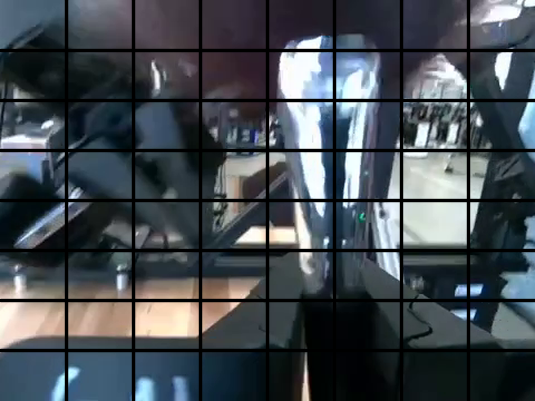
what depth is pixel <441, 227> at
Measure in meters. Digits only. 2.821
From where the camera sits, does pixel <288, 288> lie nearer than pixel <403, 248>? yes
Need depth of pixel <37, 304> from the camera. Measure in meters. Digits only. 0.398
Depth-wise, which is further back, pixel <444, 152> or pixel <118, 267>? pixel <444, 152>
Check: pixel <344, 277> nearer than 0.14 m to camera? yes
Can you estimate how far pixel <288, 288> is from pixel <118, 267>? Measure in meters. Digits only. 0.413
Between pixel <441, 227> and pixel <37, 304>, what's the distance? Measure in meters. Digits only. 2.939
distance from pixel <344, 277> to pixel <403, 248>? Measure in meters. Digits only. 0.540
